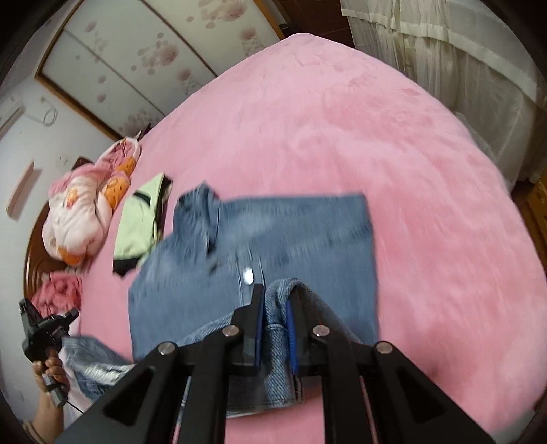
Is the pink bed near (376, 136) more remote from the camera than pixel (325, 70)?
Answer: no
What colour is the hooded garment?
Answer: Greyish blue
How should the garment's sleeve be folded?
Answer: Grip the sleeve near its cuff, lift it gently and lay it flat across the body of the garment.
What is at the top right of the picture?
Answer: It is a sheer, whitish curtain or drape hanging beside the bed.
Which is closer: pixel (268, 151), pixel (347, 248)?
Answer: pixel (347, 248)
